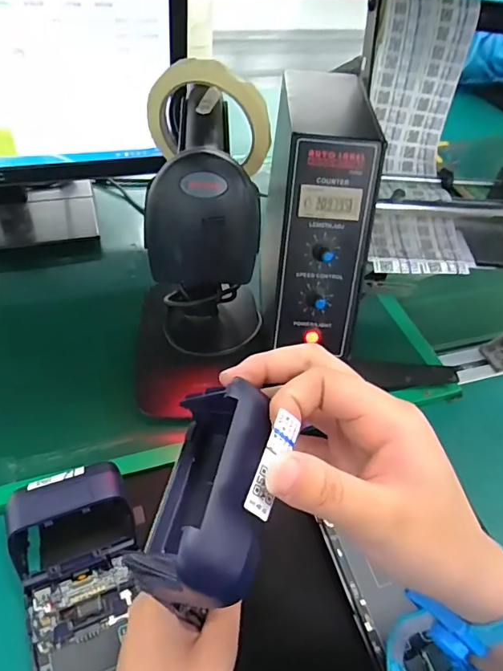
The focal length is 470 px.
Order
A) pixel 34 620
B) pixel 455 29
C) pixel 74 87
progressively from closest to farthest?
pixel 34 620, pixel 455 29, pixel 74 87

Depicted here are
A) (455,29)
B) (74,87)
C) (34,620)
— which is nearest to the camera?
(34,620)

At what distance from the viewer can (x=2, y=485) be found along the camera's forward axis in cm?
37.7

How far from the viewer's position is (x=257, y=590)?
334mm

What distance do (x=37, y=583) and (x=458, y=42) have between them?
54.0 cm

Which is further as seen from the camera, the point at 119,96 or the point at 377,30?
the point at 119,96

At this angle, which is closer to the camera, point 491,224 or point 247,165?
point 247,165

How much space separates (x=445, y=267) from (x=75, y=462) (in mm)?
349

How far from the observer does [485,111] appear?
120.3cm

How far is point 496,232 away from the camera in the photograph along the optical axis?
435 mm

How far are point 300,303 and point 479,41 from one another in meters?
0.979

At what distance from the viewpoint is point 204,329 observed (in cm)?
47.9

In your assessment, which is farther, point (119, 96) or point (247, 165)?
point (119, 96)

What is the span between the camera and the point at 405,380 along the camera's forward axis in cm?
48.0

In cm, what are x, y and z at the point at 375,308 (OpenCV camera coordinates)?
(15.2, -3.3, 58.2)

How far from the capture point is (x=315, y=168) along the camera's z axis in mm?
357

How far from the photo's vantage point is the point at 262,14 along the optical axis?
3.771 feet

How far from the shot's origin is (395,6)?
393 millimetres

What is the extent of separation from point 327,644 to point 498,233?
0.365 metres

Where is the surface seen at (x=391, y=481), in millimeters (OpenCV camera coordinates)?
(50, 52, 171)

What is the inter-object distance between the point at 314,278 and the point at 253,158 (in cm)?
10.8

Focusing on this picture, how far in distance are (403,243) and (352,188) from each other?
0.252 ft

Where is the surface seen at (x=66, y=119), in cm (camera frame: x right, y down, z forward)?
(-19.9, -23.2, 50.5)
